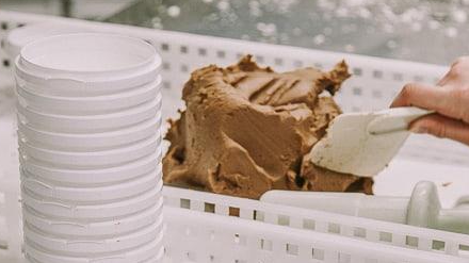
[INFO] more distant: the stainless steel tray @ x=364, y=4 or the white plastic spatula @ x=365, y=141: the stainless steel tray
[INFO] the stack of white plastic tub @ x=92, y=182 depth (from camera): 3.6 ft
